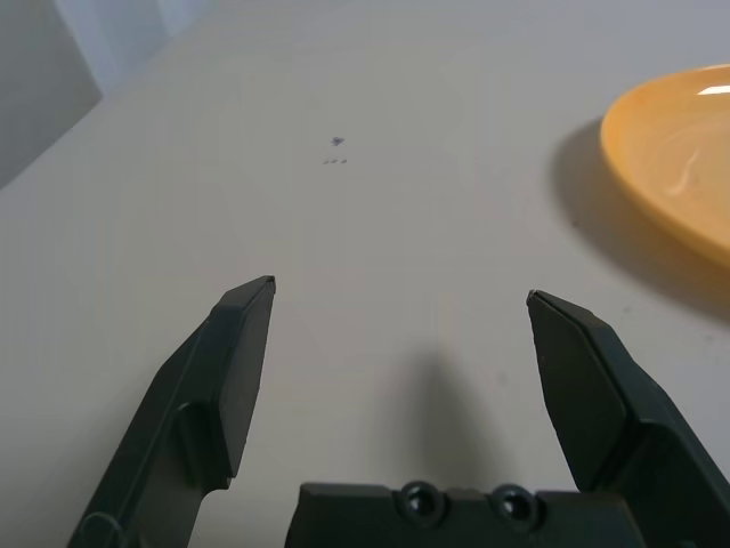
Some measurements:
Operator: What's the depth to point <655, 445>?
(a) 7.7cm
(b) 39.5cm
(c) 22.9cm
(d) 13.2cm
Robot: a
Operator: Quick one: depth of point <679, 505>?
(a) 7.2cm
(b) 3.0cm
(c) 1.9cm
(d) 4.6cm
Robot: a
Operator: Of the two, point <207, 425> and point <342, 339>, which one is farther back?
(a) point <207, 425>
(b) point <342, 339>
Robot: b
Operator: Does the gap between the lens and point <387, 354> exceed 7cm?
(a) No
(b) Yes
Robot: b
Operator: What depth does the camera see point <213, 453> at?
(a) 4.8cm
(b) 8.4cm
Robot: b
